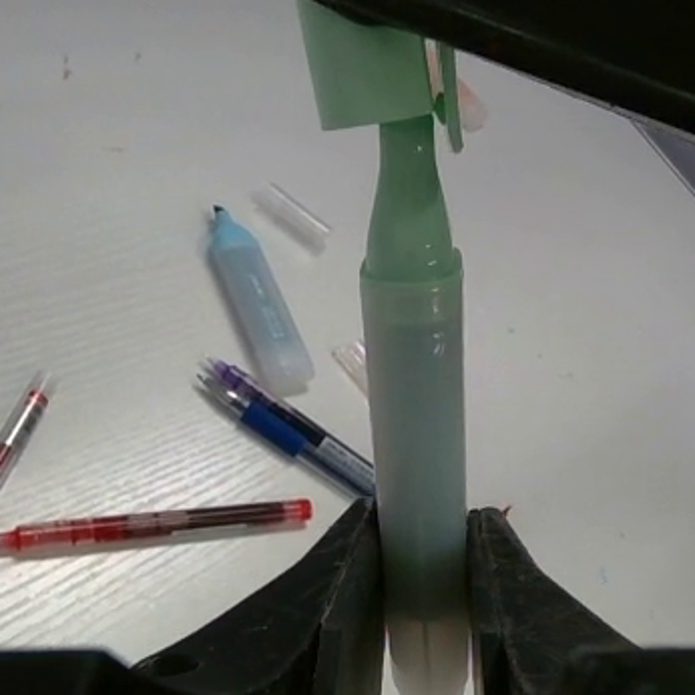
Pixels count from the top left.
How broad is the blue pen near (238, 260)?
2.2 cm
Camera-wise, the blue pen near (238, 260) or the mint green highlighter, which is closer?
the mint green highlighter
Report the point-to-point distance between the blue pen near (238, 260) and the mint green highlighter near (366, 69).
29.8 cm
